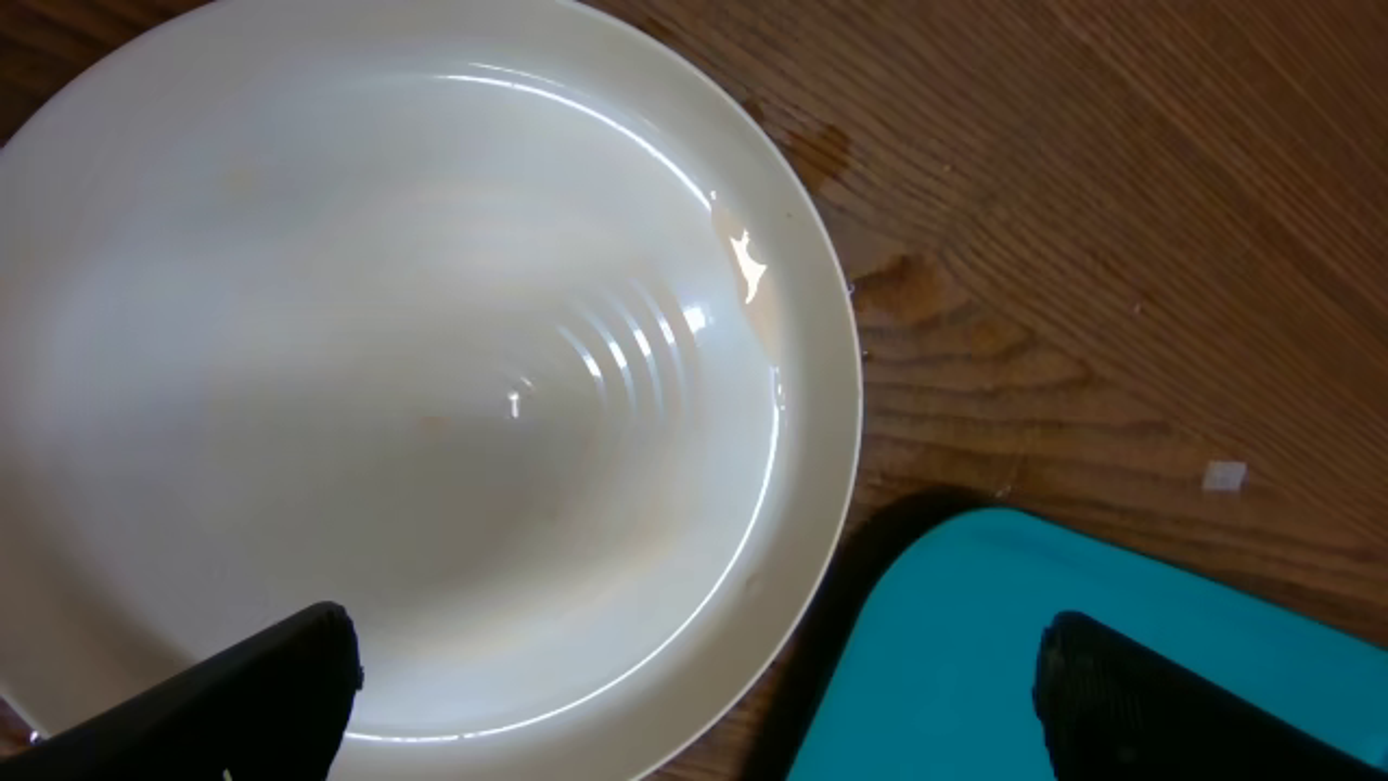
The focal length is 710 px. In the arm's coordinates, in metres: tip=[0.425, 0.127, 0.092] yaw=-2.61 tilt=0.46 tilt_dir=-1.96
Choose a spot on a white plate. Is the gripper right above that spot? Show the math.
White plate: at (430, 346)
Going straight down, the gripper lands at: (559, 460)
Gap right in the picture ≈ -0.030 m
Gap up in the picture ≈ 0.030 m
Picture right, in the arm's axes = (cos(yaw), sin(yaw)) = (cos(-2.61), sin(-2.61)) = (-0.862, -0.507)
Picture up, in the arm's axes = (-sin(yaw), cos(yaw)) = (0.507, -0.862)
Move = gap right × picture right + gap up × picture up = -0.030 × (-0.862, -0.507) + 0.030 × (0.507, -0.862) = (0.041, -0.011) m
Goal = tip + move = (0.425, 0.127) + (0.041, -0.011) = (0.466, 0.116) m
Distance to move = √(0.041² + (-0.011)²) = 0.042 m
Lined up (within 0.02 m)? 0.042 ≥ 0.02, so no
